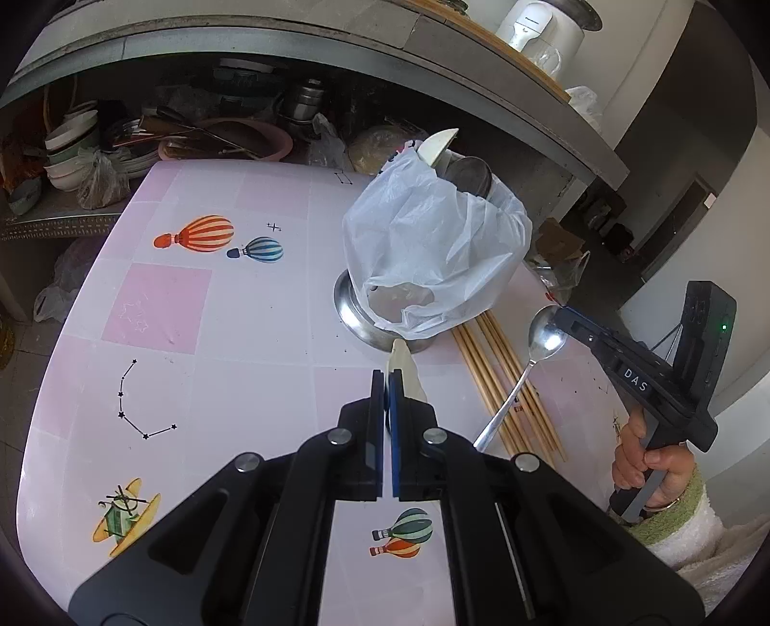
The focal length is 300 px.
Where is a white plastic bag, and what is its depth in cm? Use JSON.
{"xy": [433, 254], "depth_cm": 18.2}
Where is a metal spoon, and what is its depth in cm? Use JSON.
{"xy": [547, 339], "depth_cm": 24.8}
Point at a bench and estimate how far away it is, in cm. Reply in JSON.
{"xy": [240, 346], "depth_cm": 22.6}
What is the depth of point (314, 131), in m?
0.57
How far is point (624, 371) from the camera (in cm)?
15.0
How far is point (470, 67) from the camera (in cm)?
28.2
